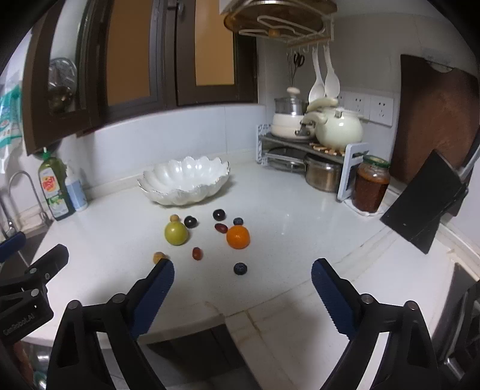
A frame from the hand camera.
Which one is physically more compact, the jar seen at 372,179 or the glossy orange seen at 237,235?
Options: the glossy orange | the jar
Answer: the glossy orange
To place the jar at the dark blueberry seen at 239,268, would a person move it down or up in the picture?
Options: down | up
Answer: down
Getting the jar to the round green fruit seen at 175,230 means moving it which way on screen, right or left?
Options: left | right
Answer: left
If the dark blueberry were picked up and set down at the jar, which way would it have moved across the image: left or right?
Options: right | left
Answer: right
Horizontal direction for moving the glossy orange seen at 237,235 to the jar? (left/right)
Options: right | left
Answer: right
